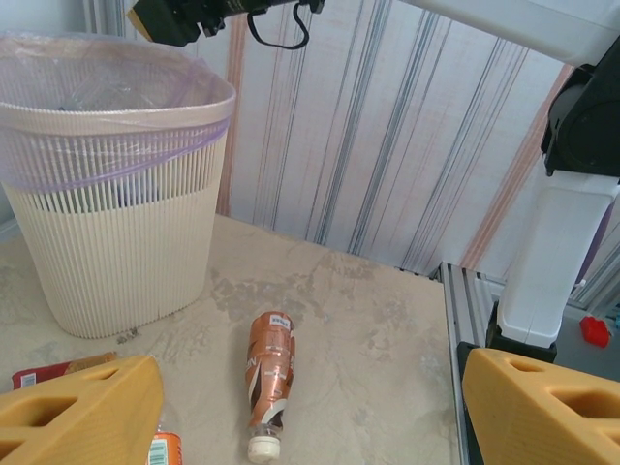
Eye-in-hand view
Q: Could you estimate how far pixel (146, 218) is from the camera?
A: About 402 millimeters
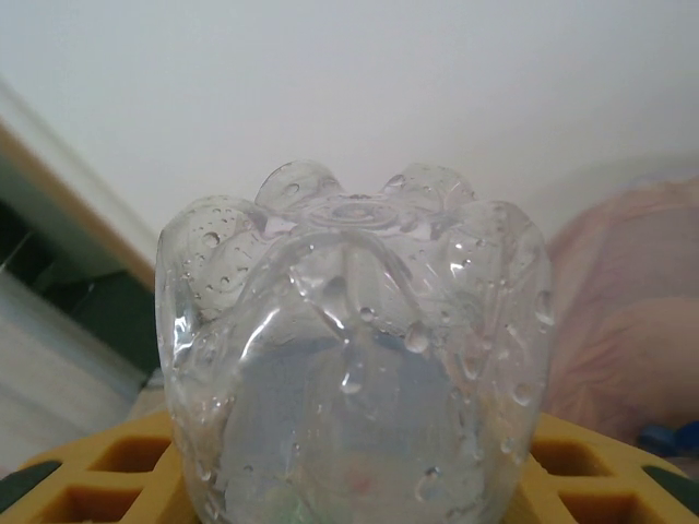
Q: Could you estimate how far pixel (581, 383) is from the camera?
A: About 349 millimeters
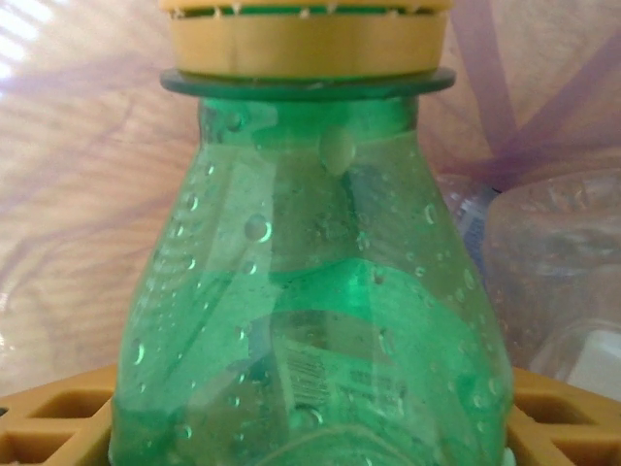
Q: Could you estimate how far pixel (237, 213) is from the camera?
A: About 67 millimeters
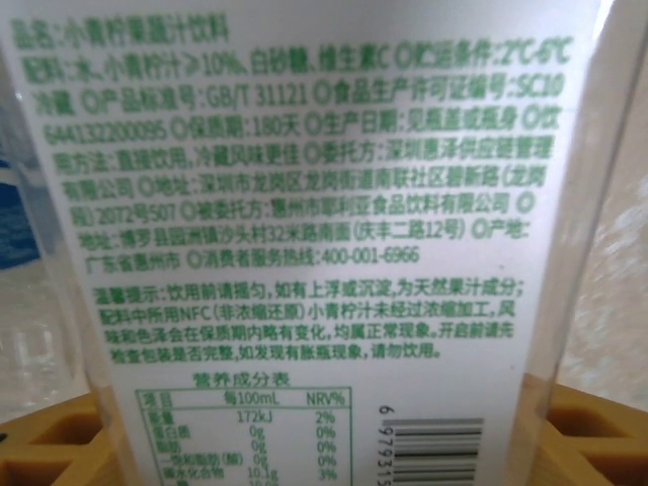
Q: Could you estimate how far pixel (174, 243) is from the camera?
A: About 47 millimeters
